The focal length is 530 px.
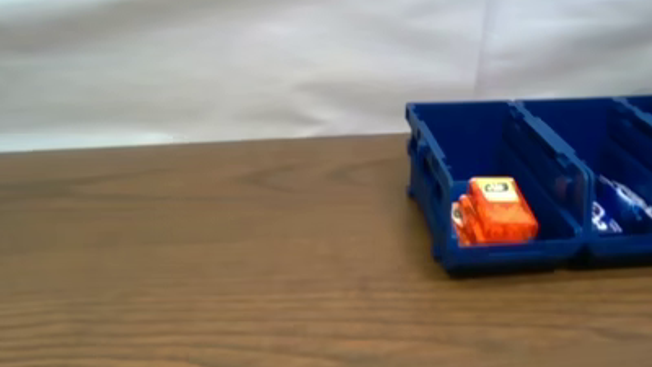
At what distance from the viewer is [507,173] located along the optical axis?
469mm

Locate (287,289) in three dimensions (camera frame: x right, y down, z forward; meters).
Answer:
(-0.028, 0.077, 0.380)

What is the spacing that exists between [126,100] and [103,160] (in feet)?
0.23

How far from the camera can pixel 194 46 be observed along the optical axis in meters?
0.55

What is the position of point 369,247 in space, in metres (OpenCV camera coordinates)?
(0.035, 0.052, 0.424)

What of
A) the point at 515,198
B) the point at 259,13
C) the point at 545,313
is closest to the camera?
the point at 545,313

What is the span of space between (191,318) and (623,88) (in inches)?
21.19

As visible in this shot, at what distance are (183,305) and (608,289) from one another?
30.2cm

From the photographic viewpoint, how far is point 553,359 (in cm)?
31.4

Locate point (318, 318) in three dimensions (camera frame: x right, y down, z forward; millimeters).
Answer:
(-5, 91, 351)

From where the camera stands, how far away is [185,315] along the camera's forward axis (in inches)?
14.07

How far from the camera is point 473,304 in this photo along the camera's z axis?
1.182 ft

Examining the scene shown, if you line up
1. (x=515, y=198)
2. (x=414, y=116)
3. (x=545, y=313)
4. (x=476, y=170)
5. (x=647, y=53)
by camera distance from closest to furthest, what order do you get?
1. (x=545, y=313)
2. (x=515, y=198)
3. (x=414, y=116)
4. (x=476, y=170)
5. (x=647, y=53)

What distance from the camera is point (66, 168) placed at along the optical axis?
559 millimetres

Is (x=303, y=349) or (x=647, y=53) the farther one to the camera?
(x=647, y=53)

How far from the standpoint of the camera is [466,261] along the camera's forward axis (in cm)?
36.7

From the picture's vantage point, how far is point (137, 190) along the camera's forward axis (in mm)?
513

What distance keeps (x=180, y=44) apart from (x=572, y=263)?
16.63 inches

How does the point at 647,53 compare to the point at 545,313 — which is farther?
the point at 647,53

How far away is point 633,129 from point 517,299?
0.644 feet

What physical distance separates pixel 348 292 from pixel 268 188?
0.17 meters

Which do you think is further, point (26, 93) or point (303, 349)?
point (26, 93)

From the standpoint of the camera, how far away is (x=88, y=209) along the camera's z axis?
0.48 metres
